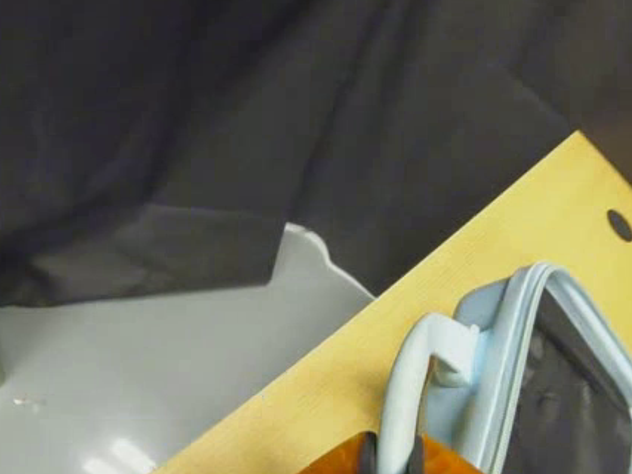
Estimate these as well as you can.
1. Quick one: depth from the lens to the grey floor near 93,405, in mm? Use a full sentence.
The depth of the grey floor near 93,405 is 774 millimetres.
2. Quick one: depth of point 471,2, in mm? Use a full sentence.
The depth of point 471,2 is 615 millimetres.
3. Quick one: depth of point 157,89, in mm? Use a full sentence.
The depth of point 157,89 is 562 millimetres.
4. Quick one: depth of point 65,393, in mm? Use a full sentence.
The depth of point 65,393 is 766 millimetres.
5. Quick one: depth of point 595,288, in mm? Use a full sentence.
The depth of point 595,288 is 453 millimetres.
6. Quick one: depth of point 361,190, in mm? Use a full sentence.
The depth of point 361,190 is 980 millimetres.
